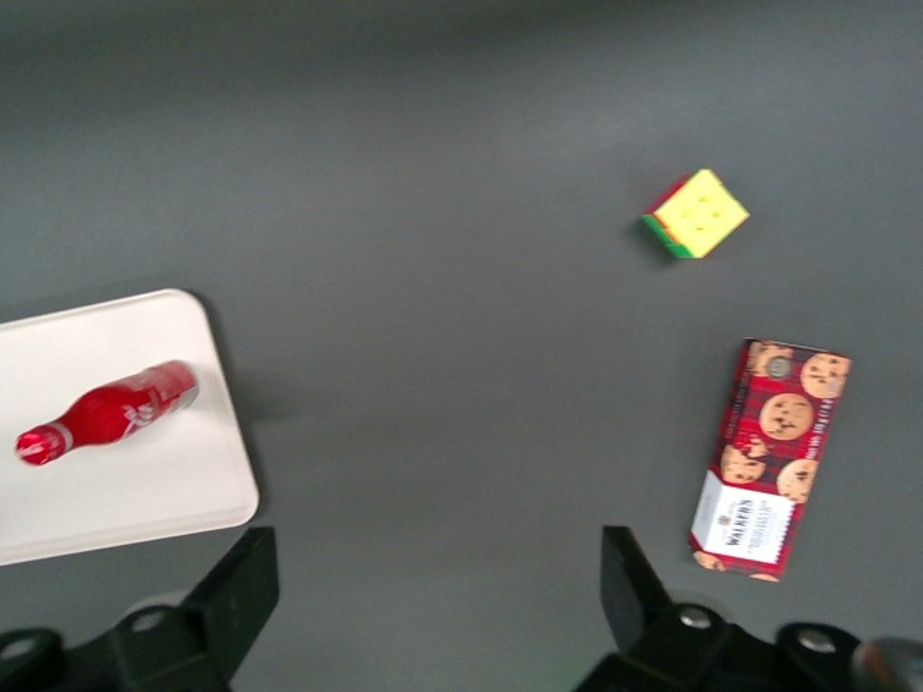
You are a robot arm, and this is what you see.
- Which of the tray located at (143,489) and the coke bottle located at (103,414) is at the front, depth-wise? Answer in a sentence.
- For the tray located at (143,489) versus the coke bottle located at (103,414), closer to the camera is the coke bottle.
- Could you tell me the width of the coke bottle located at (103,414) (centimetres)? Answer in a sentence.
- Edge to edge, the coke bottle located at (103,414) spans 5.1 centimetres.
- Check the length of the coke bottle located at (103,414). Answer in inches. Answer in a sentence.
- Judging from the image, the coke bottle located at (103,414) is about 7.0 inches long.
